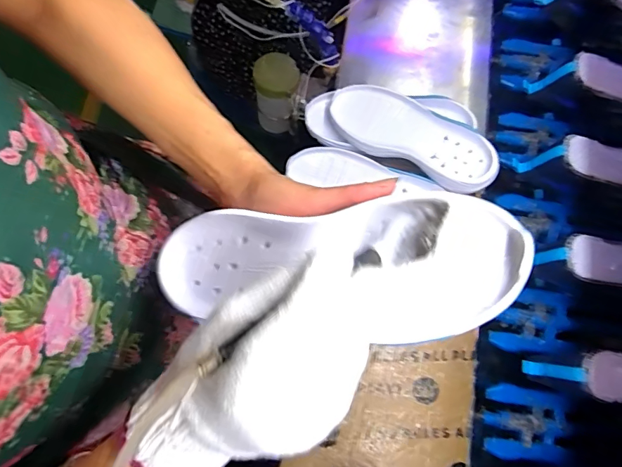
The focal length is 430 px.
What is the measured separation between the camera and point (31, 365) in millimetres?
228

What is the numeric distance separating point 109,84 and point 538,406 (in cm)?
64.1

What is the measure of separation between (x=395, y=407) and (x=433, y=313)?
0.350m

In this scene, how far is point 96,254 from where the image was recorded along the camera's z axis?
263 millimetres

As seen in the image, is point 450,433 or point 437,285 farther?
point 450,433

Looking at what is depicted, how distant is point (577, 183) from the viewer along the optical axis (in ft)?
1.967

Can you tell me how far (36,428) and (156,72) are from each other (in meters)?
0.252

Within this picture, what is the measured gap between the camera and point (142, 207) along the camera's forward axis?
37.3cm

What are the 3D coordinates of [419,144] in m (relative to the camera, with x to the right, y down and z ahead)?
(0.153, -0.124, 0.602)

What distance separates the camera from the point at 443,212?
0.258 m

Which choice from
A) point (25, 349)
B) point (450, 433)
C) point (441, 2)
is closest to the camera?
point (25, 349)

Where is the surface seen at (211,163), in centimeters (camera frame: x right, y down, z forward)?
(-7.5, -5.3, 33.3)

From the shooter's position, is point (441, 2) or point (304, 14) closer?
point (304, 14)

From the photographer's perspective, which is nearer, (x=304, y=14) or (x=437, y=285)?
(x=437, y=285)

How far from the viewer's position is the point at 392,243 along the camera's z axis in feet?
0.846

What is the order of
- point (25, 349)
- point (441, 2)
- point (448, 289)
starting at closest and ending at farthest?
point (25, 349), point (448, 289), point (441, 2)

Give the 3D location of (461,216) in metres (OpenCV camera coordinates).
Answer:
(0.091, -0.010, 0.258)

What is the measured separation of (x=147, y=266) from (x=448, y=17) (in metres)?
0.646

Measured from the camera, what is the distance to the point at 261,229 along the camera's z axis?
298 mm

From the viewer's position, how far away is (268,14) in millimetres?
876

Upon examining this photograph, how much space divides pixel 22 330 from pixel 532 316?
1.990 ft

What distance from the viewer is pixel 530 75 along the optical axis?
71.0cm

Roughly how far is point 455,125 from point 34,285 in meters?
0.514
